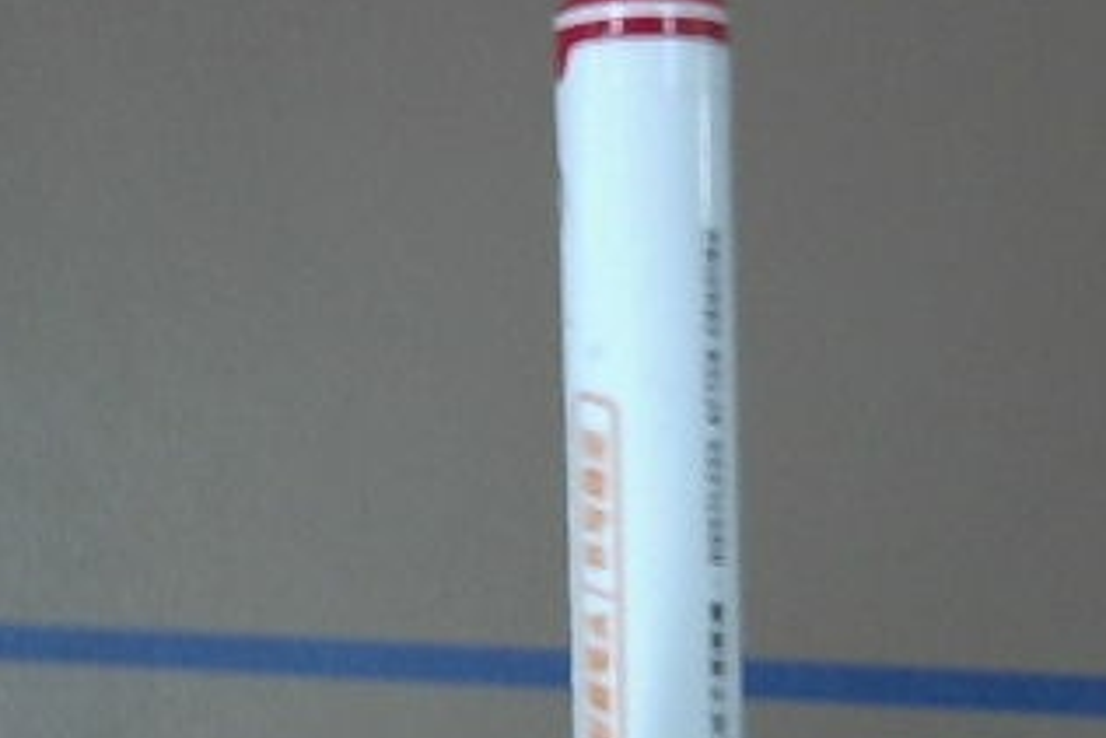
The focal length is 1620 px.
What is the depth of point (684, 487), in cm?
12.7
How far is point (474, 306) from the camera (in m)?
0.345
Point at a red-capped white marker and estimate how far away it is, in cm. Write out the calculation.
Location: (642, 85)
Edge pixels: (570, 567), (735, 563)
Size in pixels = √((735 − 570)² + (567 − 563)²) = 165 px
True size ≈ 1.3 cm
Depth = focal length × true size / size in pixels = 1620 × 1.3 / 165 = 12.8 cm
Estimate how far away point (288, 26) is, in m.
0.333
